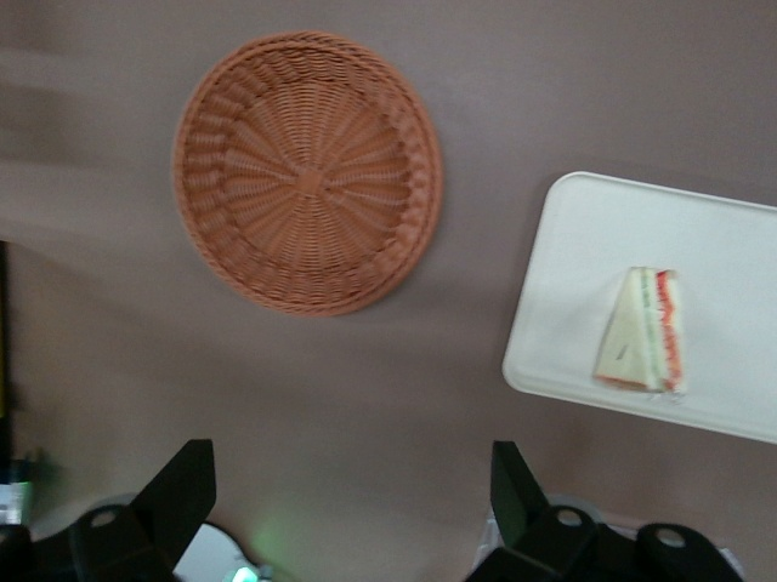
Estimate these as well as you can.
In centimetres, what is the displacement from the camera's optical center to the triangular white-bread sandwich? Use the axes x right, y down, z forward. (29.5, 7.3, 55.7)
